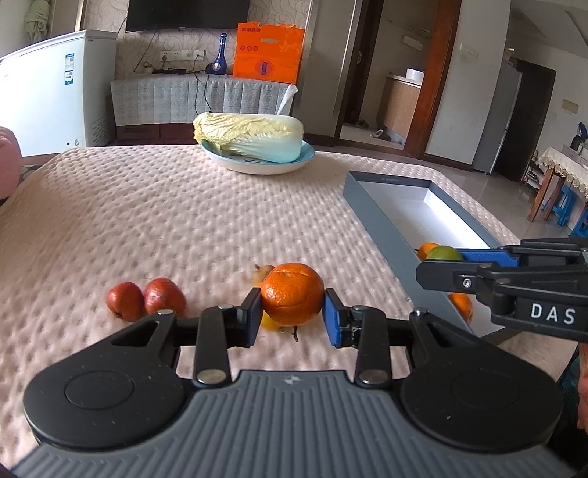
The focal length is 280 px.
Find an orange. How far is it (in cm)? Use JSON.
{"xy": [293, 291], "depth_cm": 13.9}
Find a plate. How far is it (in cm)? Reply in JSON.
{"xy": [235, 163], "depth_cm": 39.9}
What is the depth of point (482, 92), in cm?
219.5
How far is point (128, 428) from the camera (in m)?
0.04
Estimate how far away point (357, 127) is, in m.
3.26
